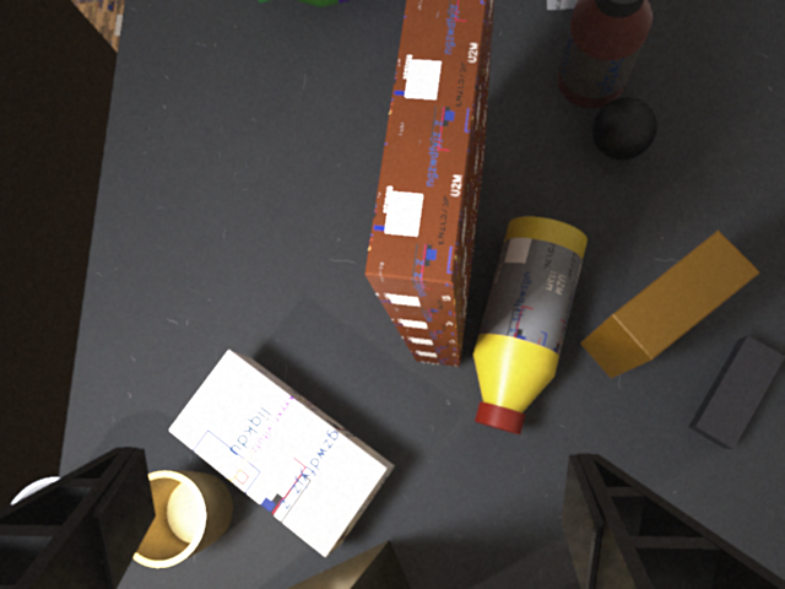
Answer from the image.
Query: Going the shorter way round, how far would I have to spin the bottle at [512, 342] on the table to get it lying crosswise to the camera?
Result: 74°
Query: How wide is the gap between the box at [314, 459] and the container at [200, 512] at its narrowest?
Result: 0.5 in
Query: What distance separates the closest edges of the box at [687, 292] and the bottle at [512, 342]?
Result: 0.6 in
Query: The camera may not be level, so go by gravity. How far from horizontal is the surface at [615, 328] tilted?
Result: 89°
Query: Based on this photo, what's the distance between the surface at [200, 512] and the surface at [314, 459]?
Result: 2.9 in
